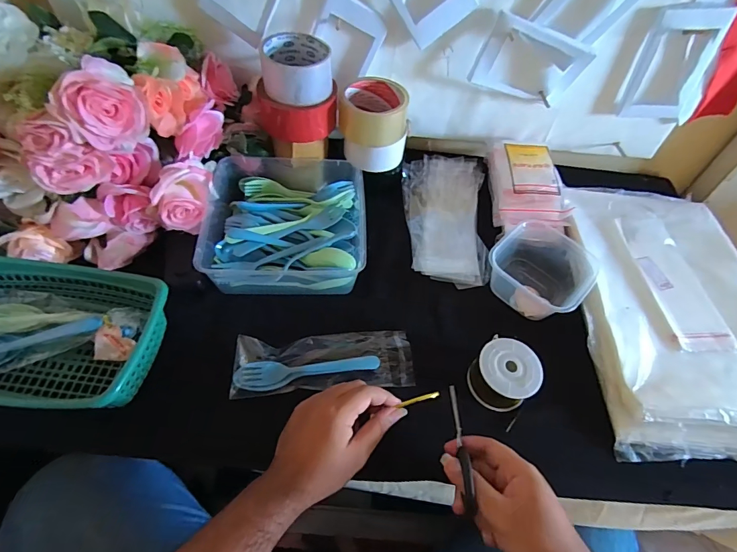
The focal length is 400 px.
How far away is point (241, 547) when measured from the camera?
0.321 metres

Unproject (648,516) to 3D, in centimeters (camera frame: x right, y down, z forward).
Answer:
(31.7, 27.3, 44.9)

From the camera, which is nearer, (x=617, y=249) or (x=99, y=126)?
(x=99, y=126)

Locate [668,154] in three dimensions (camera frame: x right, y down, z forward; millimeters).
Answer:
(548, -222, 723)

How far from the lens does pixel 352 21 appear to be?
1.736ft

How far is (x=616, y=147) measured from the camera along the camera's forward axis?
2.168 ft

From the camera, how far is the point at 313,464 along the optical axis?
1.136ft

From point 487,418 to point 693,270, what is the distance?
1.183 ft

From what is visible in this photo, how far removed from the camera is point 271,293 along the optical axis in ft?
1.727

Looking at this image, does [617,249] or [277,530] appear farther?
[617,249]

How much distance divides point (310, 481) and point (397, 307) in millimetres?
237

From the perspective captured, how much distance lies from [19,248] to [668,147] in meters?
1.019

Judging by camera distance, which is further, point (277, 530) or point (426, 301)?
point (426, 301)

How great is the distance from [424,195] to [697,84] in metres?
0.417

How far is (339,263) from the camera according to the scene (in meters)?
0.500

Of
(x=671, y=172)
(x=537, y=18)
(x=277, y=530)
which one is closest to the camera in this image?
(x=277, y=530)

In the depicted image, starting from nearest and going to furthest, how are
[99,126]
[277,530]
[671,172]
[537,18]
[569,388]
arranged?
1. [277,530]
2. [99,126]
3. [569,388]
4. [537,18]
5. [671,172]

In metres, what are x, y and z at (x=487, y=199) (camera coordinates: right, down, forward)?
(0.191, -0.122, 0.633)

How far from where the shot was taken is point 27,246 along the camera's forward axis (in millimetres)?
490

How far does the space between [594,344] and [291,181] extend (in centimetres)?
48.3

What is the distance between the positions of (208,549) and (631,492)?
41.9cm

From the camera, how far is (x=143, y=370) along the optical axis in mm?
422

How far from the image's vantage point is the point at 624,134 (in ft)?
2.106
